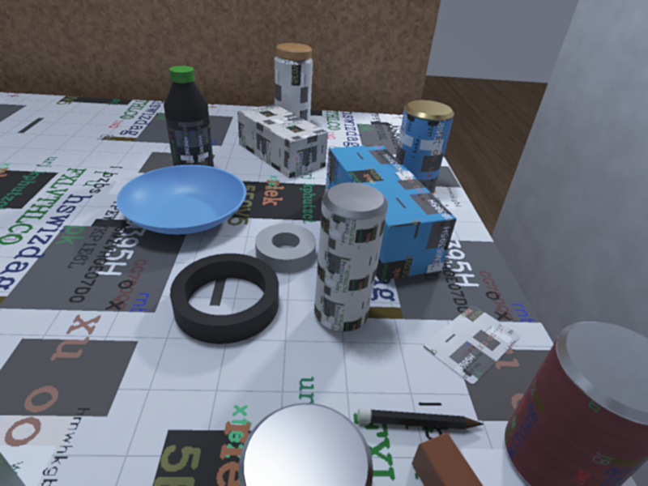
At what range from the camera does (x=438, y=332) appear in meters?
0.408

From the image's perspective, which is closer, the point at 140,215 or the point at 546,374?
the point at 546,374

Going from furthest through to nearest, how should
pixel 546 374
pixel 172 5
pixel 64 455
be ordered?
pixel 172 5 → pixel 64 455 → pixel 546 374

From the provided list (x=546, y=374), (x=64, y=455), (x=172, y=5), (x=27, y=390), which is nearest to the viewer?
(x=546, y=374)

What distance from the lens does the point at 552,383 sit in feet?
0.858

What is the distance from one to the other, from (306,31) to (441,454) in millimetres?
806

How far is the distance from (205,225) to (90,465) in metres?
0.254

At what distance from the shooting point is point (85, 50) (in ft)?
2.818

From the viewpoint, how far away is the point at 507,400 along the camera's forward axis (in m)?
0.353

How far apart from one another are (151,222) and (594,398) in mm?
466

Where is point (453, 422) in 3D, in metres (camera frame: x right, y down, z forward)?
(0.098, 0.136, 0.323)

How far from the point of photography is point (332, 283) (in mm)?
365

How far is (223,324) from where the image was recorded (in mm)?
367

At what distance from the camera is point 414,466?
0.301 m

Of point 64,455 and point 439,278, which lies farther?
point 439,278

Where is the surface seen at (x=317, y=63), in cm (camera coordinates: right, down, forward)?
(-1.4, -37.3, 88.6)

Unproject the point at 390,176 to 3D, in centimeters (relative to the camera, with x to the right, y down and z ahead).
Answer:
(7.9, -8.0, 50.8)

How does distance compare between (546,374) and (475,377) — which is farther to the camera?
(475,377)

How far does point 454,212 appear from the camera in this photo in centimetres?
59.0

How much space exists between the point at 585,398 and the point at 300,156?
0.481 metres

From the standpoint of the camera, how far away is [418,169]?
0.586m

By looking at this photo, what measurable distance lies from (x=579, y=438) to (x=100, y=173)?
63.1 centimetres

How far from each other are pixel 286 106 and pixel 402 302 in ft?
1.465
